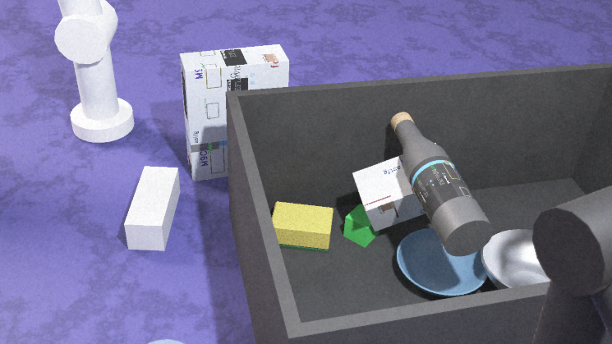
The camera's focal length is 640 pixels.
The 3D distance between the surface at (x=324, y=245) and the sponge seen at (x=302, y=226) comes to 0.043m.
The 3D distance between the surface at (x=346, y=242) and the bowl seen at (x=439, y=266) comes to 0.138m.
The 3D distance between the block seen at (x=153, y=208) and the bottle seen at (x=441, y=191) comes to 0.409m.
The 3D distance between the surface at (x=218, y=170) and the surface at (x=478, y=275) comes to 0.437m.
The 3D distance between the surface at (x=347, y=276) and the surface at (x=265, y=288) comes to 0.257m.
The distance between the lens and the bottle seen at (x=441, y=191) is 0.756m.
